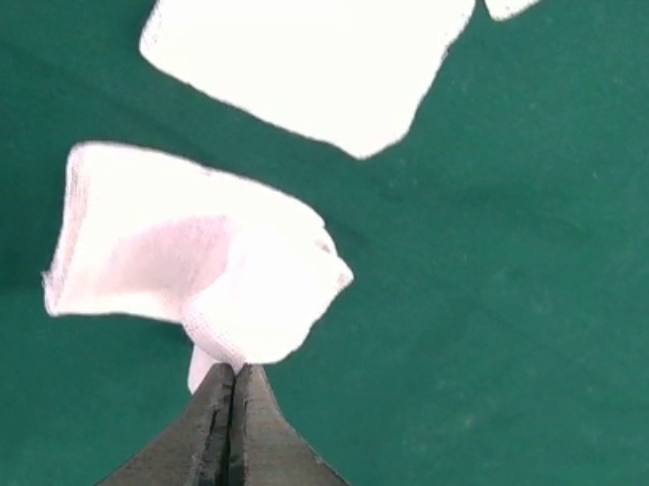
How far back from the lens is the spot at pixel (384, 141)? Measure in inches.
6.5
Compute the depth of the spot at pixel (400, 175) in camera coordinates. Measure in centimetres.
17.8
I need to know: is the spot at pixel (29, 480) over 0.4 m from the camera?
Nope.
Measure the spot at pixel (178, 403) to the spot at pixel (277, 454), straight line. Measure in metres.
0.111
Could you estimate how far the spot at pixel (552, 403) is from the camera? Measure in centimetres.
24.6
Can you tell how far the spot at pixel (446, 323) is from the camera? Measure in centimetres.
21.0
